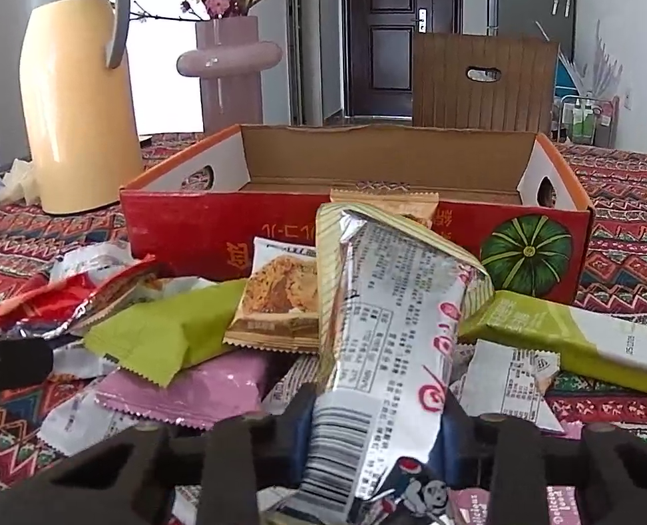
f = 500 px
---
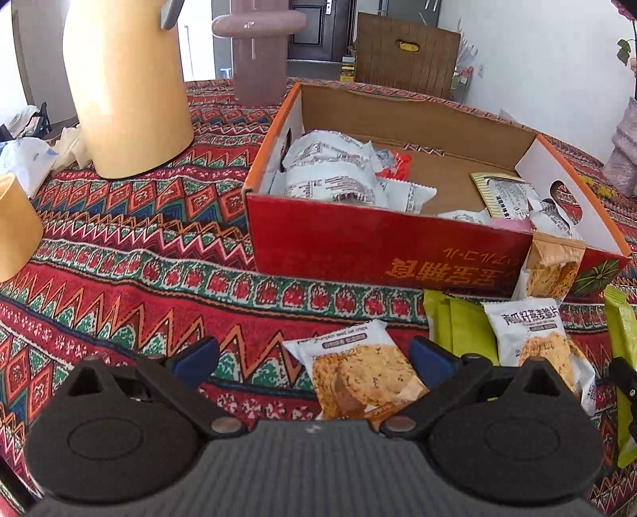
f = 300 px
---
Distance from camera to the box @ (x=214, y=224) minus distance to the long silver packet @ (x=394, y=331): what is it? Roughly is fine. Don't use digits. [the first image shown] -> Eight inches.
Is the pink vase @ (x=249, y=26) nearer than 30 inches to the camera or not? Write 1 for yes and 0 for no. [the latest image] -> 1
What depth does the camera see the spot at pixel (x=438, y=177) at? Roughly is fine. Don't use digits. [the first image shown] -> Twenty inches.
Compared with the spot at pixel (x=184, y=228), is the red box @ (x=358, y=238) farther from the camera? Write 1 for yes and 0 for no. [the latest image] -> 0
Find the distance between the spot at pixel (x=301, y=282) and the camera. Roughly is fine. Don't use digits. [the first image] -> Ten inches.
